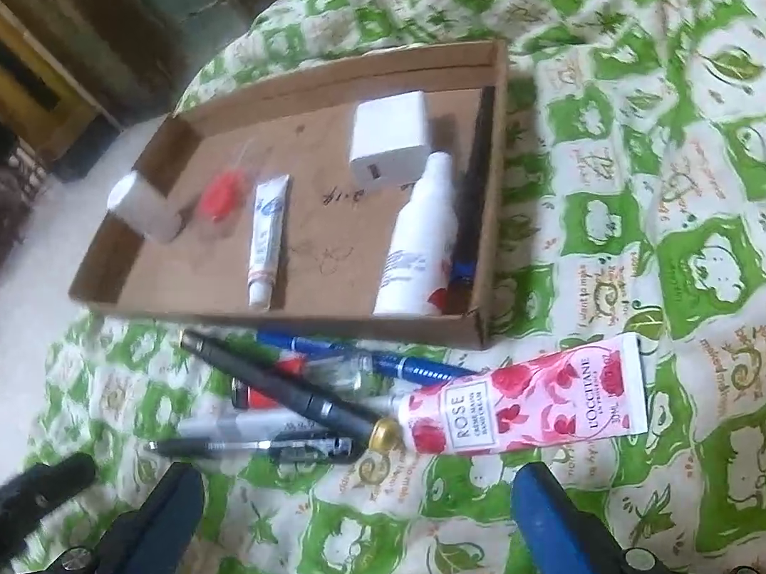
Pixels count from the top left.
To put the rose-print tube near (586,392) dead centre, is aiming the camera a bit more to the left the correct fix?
no

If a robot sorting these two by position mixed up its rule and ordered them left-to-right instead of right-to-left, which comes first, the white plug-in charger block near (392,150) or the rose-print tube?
the white plug-in charger block

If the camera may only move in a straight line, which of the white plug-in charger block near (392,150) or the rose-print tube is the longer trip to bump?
the white plug-in charger block

